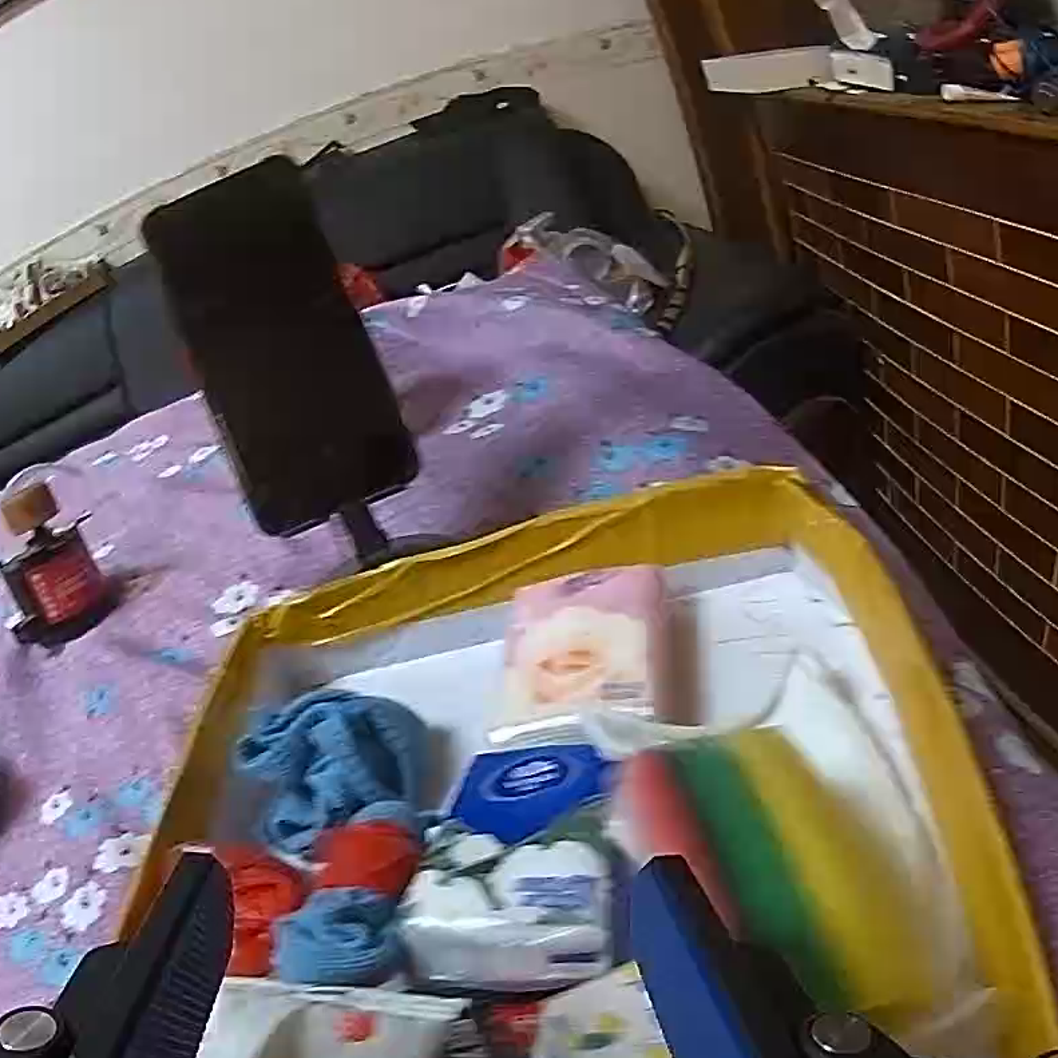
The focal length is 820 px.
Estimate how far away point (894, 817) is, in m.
0.185
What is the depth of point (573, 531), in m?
0.298
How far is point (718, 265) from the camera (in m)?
1.179
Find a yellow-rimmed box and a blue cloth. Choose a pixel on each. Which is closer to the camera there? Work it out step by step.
Yellow-rimmed box: at (733, 541), depth ≈ 28.5 cm
Blue cloth: at (340, 752), depth ≈ 25.8 cm
Comparison: 25.8 < 28.5
Answer: blue cloth
